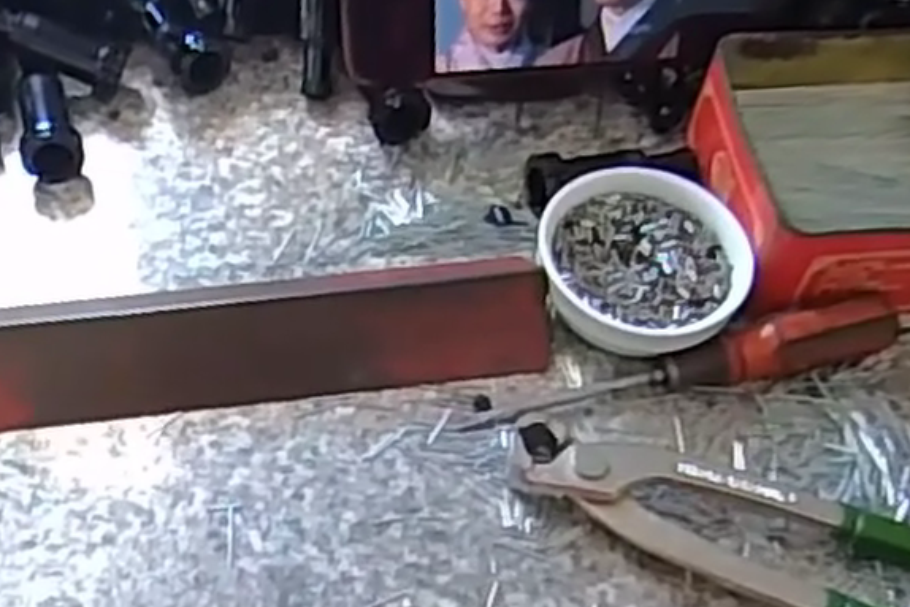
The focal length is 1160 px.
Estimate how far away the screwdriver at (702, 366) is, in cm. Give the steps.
Opposite edges: (457, 425), (898, 323)
Physical span parallel to the image plane ≈ 15.2 cm
Apparent span = √((898 - 457)² + (425 - 323)²) = 453 px
Depth = focal length · physical span / apparent span = 1160 · 15.2 / 453 = 38.9 cm
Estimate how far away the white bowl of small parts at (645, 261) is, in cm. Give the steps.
Opposite edges: (536, 258), (754, 258)
Physical span parallel to the image plane ≈ 7.8 cm
Apparent span = 754 - 536 = 218 px
Depth = focal length · physical span / apparent span = 1160 · 7.8 / 218 = 41.5 cm
